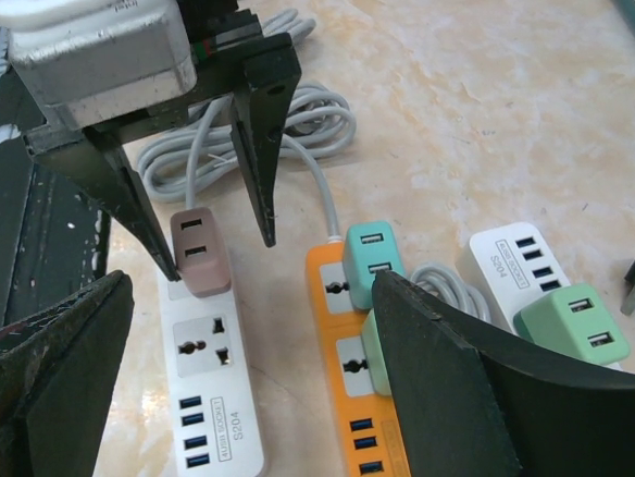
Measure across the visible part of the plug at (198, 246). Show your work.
Actual size ≈ 5.6 cm
Edges: (192, 209), (208, 296)
Size in pixels = sqrt((208 - 192)^2 + (296 - 209)^2) = 88 px
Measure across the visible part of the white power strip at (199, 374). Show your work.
Actual size ≈ 4.7 cm
Edges: (168, 378), (247, 370)
Size in pixels = sqrt((247 - 168)^2 + (378 - 370)^2) = 79 px
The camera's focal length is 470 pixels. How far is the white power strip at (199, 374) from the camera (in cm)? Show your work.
Distance from the camera = focal length * actual size / size in pixels = 470 * 4.7 / 79 = 28.0 cm
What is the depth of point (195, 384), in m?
0.28
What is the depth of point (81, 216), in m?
0.37
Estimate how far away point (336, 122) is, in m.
0.38
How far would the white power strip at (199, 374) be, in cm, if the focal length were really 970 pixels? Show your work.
Distance from the camera = focal length * actual size / size in pixels = 970 * 4.7 / 79 = 57.7 cm
